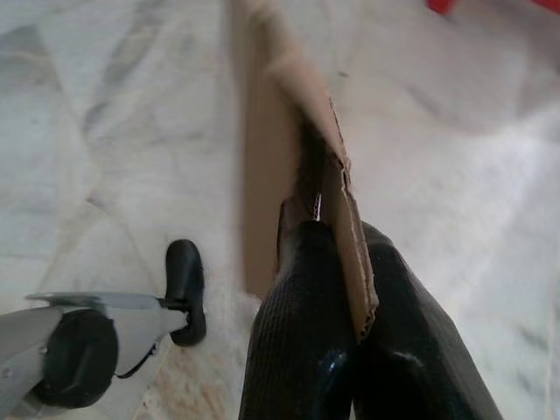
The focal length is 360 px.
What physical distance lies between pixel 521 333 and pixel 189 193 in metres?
0.667

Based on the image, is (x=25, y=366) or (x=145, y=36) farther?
(x=145, y=36)

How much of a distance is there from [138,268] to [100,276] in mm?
89

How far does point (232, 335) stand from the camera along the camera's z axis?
0.689 meters

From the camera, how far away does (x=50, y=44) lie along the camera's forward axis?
0.872 m

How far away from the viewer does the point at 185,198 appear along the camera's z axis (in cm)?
73.8

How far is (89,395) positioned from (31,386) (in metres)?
0.048

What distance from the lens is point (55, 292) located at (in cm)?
75.8

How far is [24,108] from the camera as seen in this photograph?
0.859 m

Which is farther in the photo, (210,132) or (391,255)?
(210,132)

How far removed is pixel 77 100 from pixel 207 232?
462 millimetres

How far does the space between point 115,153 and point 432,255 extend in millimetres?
690

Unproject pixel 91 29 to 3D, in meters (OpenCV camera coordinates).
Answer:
(-0.457, -0.422, 0.858)

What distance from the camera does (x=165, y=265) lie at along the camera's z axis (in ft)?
2.265

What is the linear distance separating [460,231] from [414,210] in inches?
3.54

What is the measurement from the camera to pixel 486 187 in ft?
2.191

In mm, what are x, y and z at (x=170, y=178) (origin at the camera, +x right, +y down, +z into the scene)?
(-232, -52, 749)

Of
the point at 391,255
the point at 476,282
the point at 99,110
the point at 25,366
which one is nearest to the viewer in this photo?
the point at 391,255

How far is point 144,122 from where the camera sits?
0.782m

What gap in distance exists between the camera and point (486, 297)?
0.630m

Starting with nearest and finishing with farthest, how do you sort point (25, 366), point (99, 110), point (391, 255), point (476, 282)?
point (391, 255), point (25, 366), point (476, 282), point (99, 110)

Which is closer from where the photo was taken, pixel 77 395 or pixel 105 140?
pixel 77 395

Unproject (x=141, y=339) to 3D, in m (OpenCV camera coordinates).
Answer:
(-0.177, 0.173, 0.450)
